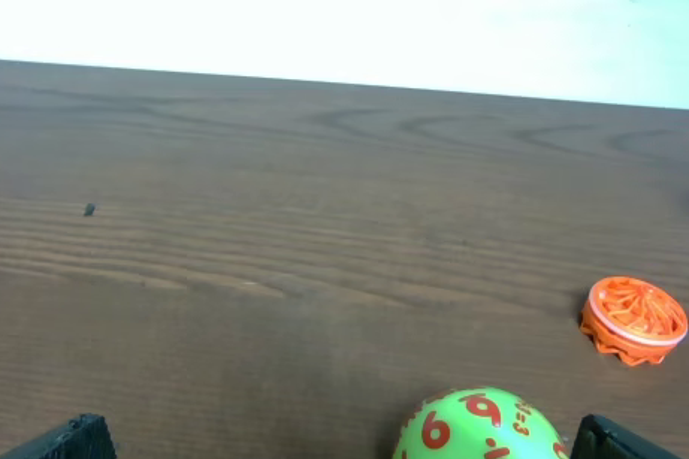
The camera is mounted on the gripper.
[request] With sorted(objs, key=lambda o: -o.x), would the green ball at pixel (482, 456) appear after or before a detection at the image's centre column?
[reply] before
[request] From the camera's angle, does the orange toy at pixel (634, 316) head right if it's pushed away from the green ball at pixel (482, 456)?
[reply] yes
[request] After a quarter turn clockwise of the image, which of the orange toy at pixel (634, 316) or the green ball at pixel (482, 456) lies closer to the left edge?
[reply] the green ball
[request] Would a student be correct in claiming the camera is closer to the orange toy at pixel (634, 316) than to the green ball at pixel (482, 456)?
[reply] no
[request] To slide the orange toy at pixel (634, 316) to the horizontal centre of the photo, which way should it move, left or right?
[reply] left
